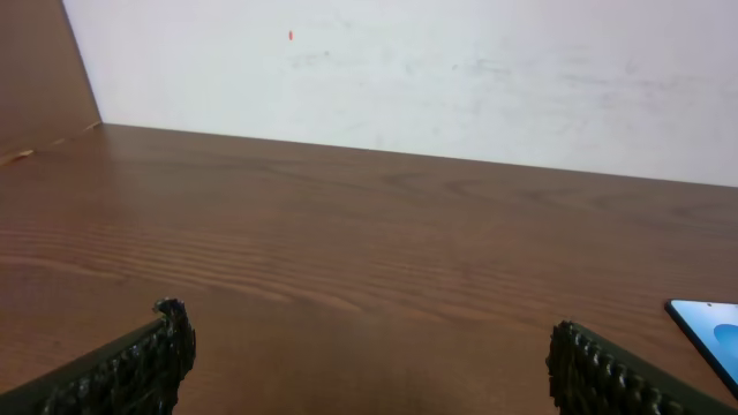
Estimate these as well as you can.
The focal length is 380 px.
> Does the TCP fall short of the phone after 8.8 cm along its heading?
Yes.
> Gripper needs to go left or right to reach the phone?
To center on the phone, the arm must translate right.
